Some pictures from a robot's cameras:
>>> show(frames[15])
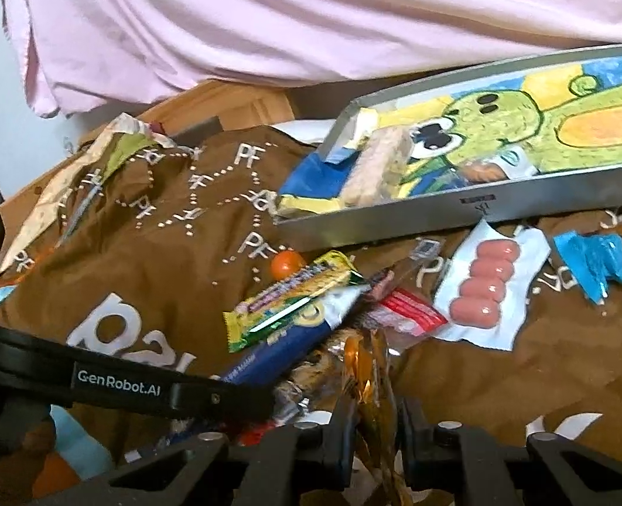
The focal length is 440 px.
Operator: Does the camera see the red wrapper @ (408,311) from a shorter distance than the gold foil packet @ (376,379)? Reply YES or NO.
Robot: NO
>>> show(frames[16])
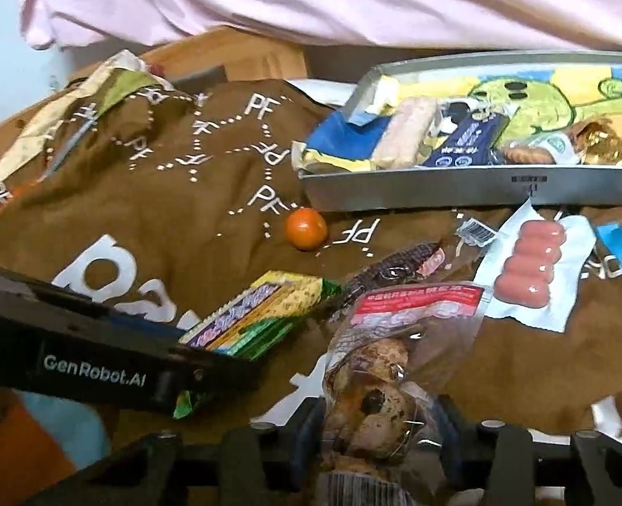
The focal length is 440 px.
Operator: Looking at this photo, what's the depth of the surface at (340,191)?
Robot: 0.322 m
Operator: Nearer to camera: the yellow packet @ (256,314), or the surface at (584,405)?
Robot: the surface at (584,405)
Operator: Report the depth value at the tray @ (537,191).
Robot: 0.260 m
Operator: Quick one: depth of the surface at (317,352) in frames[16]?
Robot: 0.231 m
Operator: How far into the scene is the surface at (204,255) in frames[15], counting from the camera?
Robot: 0.412 m
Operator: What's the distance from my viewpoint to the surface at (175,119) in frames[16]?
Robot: 0.474 m
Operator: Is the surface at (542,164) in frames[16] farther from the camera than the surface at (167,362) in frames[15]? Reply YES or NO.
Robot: NO
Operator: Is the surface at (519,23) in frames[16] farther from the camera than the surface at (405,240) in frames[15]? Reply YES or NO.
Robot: YES
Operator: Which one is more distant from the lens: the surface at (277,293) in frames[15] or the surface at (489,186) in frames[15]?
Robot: the surface at (277,293) in frames[15]
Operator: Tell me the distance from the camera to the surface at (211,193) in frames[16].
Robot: 0.378 m
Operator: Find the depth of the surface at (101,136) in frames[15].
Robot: 0.582 m
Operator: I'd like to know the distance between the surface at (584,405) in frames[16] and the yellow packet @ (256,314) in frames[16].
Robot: 0.166 m
